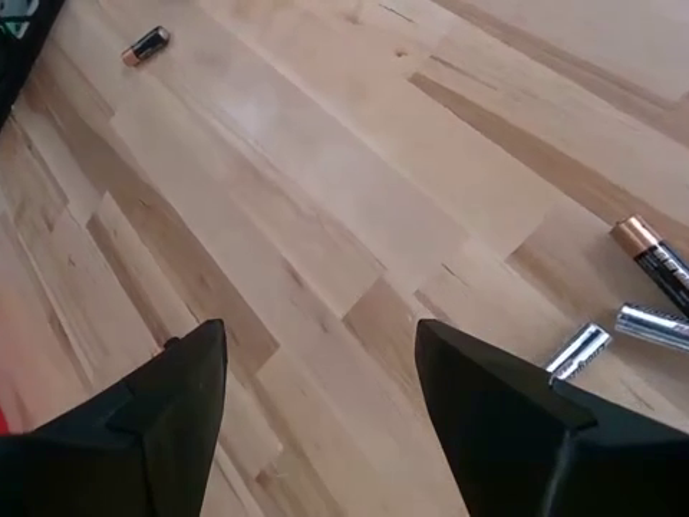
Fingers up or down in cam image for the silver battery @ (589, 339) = down
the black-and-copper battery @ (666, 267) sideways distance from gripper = right: 15.2 centimetres
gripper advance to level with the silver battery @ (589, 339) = 8.9 centimetres
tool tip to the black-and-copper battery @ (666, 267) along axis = 8.8 centimetres
